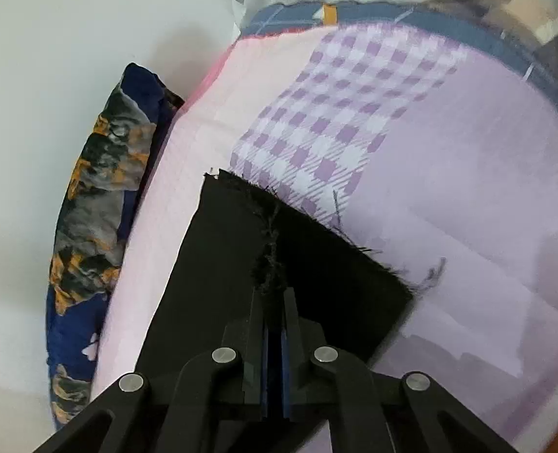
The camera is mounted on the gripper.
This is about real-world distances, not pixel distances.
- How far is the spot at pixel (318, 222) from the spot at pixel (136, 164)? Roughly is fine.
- ~0.39 m
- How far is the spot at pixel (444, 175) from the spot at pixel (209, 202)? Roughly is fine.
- ~0.19 m
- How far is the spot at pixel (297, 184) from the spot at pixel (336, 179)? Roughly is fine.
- ~0.03 m
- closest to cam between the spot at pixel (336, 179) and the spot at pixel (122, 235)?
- the spot at pixel (336, 179)
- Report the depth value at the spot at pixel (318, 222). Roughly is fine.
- ~0.16 m
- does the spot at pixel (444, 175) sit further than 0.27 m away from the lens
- no
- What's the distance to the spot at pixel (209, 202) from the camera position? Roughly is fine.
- ~0.25 m
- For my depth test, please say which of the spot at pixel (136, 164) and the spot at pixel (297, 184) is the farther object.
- the spot at pixel (136, 164)
